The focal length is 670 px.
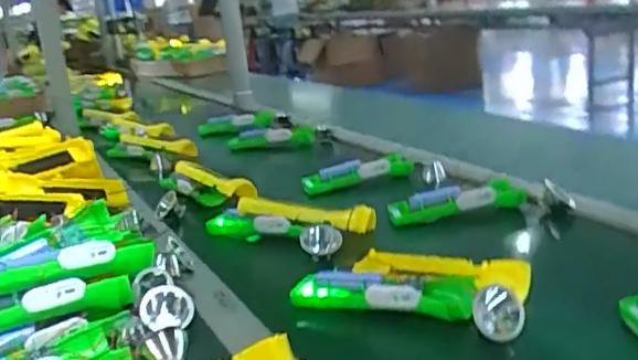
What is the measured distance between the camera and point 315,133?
1.37 m

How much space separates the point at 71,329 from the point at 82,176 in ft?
1.68

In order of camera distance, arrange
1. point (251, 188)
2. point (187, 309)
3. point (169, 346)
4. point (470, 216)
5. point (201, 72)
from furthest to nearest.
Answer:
point (201, 72), point (251, 188), point (470, 216), point (187, 309), point (169, 346)

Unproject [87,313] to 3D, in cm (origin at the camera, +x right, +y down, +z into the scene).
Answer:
(-20.4, 11.7, 58.9)

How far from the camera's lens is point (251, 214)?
84.4cm

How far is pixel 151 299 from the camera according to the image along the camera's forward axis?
606mm

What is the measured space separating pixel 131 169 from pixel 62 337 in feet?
2.93

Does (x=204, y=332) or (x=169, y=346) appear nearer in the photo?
(x=169, y=346)

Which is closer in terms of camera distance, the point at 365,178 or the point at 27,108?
the point at 365,178

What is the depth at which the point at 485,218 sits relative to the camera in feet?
2.77

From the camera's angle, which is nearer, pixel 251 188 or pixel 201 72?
pixel 251 188

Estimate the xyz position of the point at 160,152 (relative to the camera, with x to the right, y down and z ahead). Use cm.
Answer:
(-32.4, -5.5, 136.7)

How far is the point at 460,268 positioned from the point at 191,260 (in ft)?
1.01

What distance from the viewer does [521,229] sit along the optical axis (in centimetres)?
83.8

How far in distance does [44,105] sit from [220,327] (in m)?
1.67

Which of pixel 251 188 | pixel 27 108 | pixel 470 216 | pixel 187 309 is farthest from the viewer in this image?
pixel 27 108

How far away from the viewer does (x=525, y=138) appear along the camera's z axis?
1655 mm

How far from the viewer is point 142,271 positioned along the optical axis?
0.64 metres

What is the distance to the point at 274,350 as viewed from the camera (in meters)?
0.51

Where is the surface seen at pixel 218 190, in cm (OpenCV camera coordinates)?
(-15.2, 1.6, 100.6)

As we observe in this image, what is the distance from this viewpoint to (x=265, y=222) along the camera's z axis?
834mm

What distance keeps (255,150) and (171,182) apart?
34.0cm

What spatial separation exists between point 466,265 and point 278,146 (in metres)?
0.81
